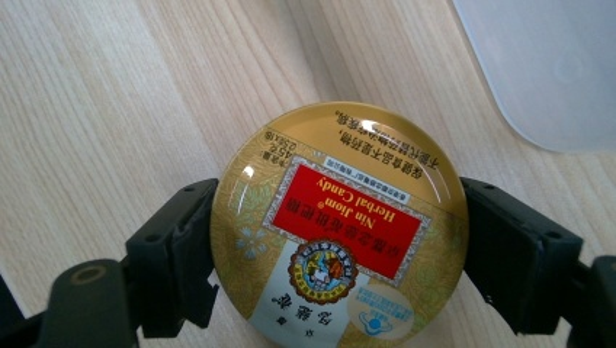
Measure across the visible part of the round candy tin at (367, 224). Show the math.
Physical size ≈ 6.5 cm
Edges: (211, 224), (467, 224)
Apparent size = 467 - 211 = 256 px
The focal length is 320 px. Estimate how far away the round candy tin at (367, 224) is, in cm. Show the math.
Distance from the camera = focal length · physical size / apparent size = 320 · 6.5 / 256 = 8.1 cm
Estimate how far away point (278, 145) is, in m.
0.078
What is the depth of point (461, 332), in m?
0.110
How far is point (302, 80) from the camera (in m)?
0.105
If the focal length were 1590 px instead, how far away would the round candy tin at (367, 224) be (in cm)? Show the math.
Distance from the camera = focal length · physical size / apparent size = 1590 · 6.5 / 256 = 40.4 cm
